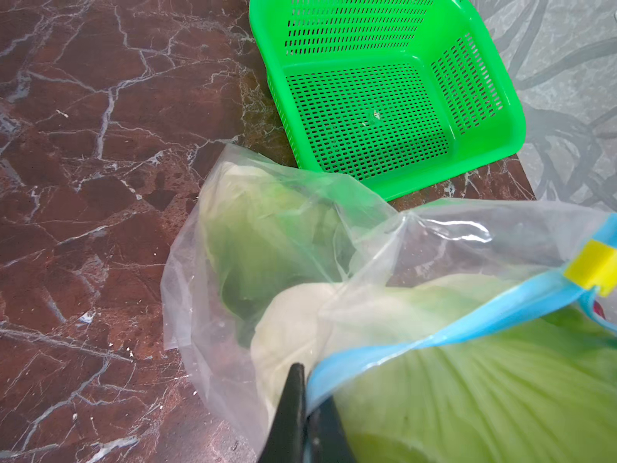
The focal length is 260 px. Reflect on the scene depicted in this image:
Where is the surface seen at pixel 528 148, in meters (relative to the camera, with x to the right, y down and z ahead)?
(0.467, -0.165, 0.546)

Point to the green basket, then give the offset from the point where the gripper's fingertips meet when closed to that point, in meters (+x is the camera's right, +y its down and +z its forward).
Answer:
(463, 88), offset (0.262, -0.277, 0.342)

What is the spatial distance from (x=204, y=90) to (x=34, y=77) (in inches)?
6.64

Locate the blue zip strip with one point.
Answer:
[443, 337]

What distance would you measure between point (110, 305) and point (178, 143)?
0.588 ft

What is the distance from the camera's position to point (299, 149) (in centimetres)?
25.5

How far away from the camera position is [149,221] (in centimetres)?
28.4

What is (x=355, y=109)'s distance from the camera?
0.406 metres

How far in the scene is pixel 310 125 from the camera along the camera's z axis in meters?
0.371

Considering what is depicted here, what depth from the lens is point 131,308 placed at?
0.264m

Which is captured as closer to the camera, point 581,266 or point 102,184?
point 581,266

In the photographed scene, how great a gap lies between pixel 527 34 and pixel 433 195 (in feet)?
1.270

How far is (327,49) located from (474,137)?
0.278 meters

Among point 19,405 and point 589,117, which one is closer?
point 19,405

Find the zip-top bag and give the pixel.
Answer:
[222, 256]

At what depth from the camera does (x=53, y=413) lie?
0.229m

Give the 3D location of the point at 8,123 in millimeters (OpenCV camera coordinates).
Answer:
(-301, -102, 261)

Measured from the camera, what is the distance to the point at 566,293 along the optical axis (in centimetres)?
8.1

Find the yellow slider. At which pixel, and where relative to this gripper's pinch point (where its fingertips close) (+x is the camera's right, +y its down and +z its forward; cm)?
(598, 266), offset (8.8, -4.0, -1.6)

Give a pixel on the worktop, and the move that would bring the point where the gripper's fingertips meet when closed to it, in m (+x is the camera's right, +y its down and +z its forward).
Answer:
[61,159], offset (-0.257, -0.119, 0.174)

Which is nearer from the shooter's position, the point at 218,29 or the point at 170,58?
the point at 170,58

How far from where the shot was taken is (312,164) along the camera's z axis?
0.255 meters
